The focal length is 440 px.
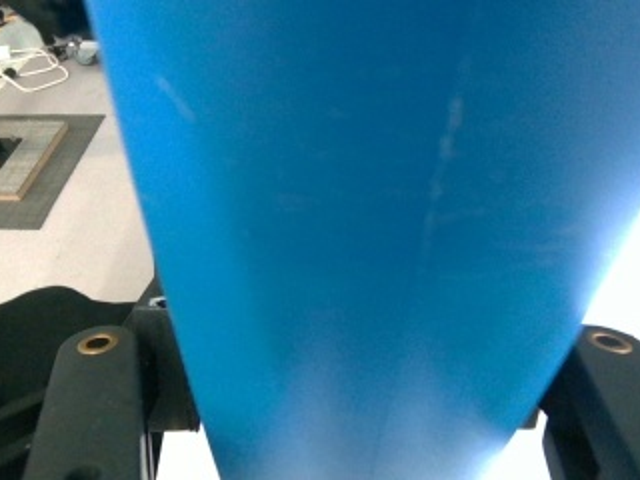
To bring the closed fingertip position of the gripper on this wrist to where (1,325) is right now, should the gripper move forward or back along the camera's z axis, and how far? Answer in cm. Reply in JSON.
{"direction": "forward", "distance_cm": 25.2}

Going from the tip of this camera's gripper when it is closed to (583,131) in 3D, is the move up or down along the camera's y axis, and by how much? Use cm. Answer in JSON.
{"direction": "up", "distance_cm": 1.6}

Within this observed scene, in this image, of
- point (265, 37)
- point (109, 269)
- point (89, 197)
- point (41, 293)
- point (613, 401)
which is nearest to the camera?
point (265, 37)

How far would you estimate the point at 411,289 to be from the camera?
48mm

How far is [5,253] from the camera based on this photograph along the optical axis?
1129 mm

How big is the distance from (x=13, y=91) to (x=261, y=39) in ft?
7.272

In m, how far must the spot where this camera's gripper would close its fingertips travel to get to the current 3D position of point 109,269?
1.128

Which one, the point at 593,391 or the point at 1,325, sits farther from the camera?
the point at 1,325

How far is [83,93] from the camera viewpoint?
5.643 feet

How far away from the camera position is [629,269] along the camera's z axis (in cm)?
31.6

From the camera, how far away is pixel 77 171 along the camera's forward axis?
1381 mm

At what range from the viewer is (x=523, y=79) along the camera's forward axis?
0.036 metres

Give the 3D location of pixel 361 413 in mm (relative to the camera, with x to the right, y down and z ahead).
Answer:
(6, 24, 62)

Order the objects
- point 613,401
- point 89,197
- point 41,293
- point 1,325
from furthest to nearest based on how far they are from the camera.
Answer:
point 89,197 > point 41,293 > point 1,325 > point 613,401

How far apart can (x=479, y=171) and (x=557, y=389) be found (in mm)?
55

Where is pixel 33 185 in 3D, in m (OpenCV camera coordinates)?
(-0.927, -0.178, 1.331)

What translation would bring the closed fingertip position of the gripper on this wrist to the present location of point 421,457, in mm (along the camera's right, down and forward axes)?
(16, 29, -42)

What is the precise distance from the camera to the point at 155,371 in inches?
3.05

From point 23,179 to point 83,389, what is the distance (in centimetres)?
158.7

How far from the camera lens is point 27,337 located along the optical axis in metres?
0.359

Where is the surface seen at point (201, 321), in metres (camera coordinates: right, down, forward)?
(-0.016, 0.011, 0.056)

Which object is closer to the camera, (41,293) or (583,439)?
(583,439)

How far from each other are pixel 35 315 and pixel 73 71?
1.892 meters

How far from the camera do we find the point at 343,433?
65mm

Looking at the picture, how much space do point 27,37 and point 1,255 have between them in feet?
5.233

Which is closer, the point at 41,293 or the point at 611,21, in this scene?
the point at 611,21
